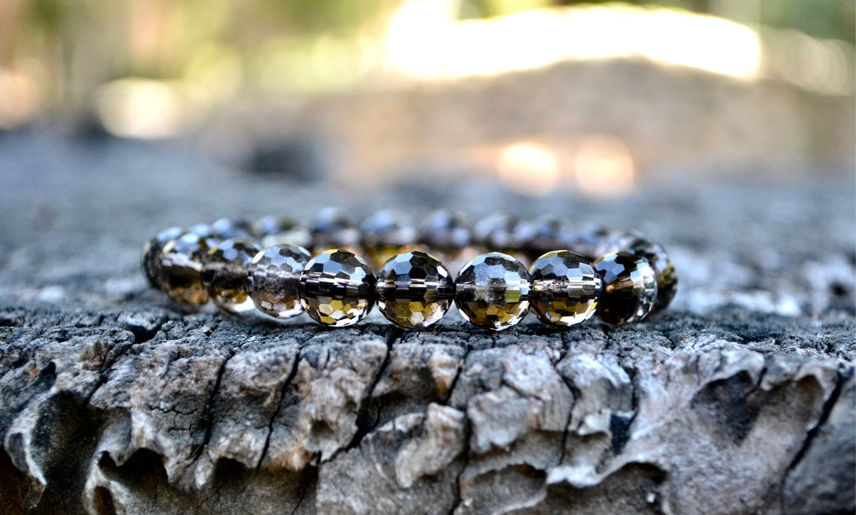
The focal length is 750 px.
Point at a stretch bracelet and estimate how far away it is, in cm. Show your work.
Position in the image: (412, 268)
Edges: (142, 264), (677, 282)
Size in pixels = sqrt((677 - 142)^2 + (282 - 264)^2) = 535 px
Physical size: about 6.7 cm
Distance from the camera = focal length * physical size / size in pixels = 750 * 6.7 / 535 = 9.4 cm
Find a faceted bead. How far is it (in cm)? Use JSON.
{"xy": [415, 290], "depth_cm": 8.9}
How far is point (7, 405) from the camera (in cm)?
8.2
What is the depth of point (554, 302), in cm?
9.0
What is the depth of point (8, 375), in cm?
8.3
